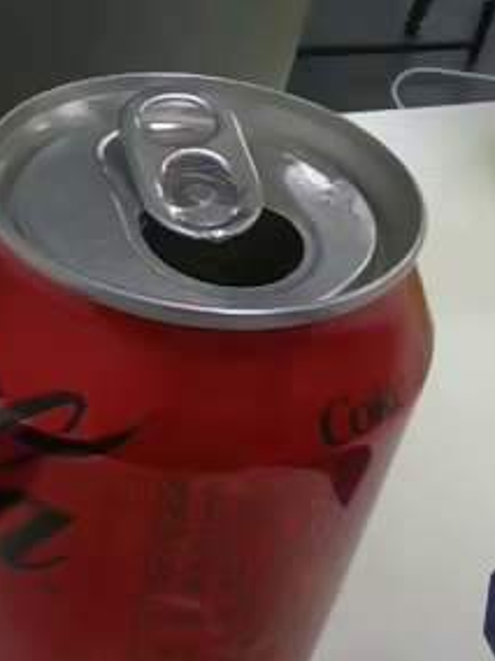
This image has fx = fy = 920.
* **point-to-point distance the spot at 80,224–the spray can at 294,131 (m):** spray can not visible
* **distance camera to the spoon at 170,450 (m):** no spoon in view
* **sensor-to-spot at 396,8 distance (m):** 2.610
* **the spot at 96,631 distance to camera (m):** 0.120
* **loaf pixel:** loaf not visible
